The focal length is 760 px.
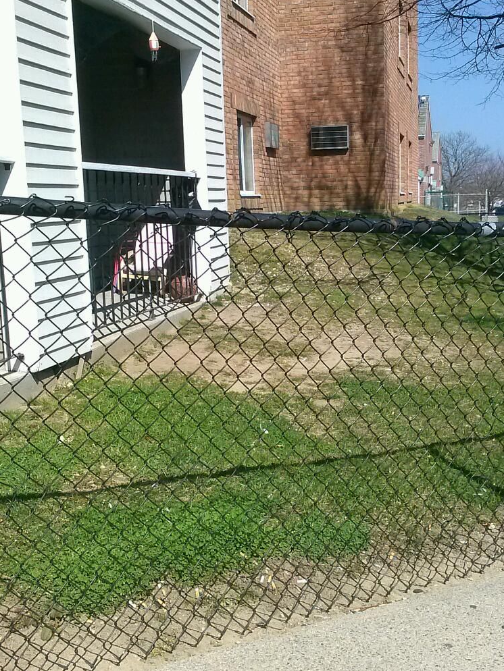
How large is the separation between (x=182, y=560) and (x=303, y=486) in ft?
3.12

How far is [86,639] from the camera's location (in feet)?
9.20

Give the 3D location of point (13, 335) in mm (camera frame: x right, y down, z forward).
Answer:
(-1731, -4, 5518)

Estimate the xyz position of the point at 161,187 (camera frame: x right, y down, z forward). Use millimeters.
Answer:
(-1042, -1702, 8652)

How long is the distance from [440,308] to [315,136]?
8.06m

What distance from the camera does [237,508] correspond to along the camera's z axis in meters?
3.75

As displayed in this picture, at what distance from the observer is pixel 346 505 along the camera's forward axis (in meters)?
3.82

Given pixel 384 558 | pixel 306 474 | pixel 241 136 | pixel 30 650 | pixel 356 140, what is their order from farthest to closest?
pixel 356 140
pixel 241 136
pixel 306 474
pixel 384 558
pixel 30 650

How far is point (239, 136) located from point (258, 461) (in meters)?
9.84

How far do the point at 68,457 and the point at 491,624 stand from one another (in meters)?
2.51

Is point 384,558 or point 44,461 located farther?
point 44,461

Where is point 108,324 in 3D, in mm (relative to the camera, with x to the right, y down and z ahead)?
(-1298, -102, 6866)

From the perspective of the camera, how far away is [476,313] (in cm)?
898

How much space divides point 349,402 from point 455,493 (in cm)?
173

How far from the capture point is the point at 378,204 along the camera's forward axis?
16489 mm

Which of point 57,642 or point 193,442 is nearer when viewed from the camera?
point 57,642

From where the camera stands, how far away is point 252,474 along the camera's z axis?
165 inches

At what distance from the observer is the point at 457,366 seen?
6.78m

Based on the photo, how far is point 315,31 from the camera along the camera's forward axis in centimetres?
1540

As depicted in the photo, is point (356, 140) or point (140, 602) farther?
point (356, 140)

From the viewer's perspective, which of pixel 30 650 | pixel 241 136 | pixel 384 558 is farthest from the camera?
pixel 241 136

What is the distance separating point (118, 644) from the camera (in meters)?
2.77

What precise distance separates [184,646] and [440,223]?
1883 mm
